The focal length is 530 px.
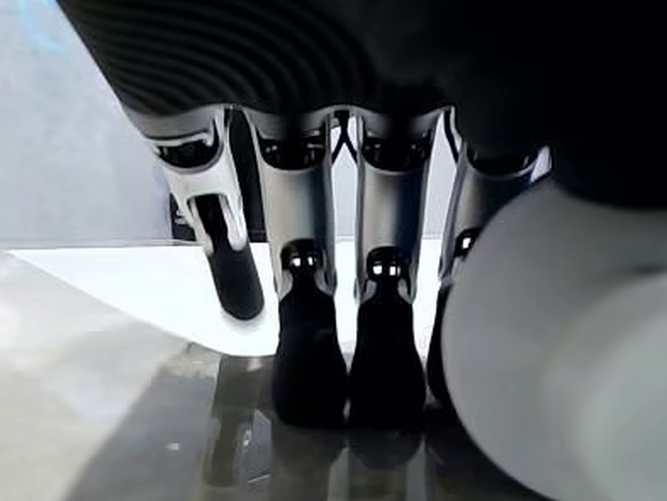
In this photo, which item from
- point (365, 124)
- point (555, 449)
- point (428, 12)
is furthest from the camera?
point (365, 124)

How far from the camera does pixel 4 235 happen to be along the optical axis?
1.442 feet

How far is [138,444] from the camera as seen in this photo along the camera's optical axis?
0.12m

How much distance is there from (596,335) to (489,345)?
0.02 m

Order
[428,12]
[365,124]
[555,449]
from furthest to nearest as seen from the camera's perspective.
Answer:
1. [365,124]
2. [555,449]
3. [428,12]

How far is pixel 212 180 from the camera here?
0.408 feet

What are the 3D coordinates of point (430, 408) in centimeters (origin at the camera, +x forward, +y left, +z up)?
(12.8, -2.5, -4.1)

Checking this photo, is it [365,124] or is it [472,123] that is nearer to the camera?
[472,123]

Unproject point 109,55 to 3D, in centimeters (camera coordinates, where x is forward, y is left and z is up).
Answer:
(7.6, 3.0, 2.6)

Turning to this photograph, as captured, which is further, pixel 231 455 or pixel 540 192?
pixel 231 455

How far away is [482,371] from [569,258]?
0.02m

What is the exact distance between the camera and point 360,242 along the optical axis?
137 millimetres

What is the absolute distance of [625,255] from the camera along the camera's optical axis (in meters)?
0.08

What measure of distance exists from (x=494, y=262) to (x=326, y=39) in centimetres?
4.3

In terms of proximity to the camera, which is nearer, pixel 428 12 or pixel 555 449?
pixel 428 12

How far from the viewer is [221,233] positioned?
0.14 meters

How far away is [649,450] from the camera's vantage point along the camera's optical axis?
7.6cm

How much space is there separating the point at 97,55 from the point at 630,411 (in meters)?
0.09

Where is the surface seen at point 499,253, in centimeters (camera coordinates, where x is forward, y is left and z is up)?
(8.6, -2.7, -0.1)

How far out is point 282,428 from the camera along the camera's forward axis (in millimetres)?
122

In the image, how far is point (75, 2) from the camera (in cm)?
7.0

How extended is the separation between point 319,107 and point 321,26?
0.02m
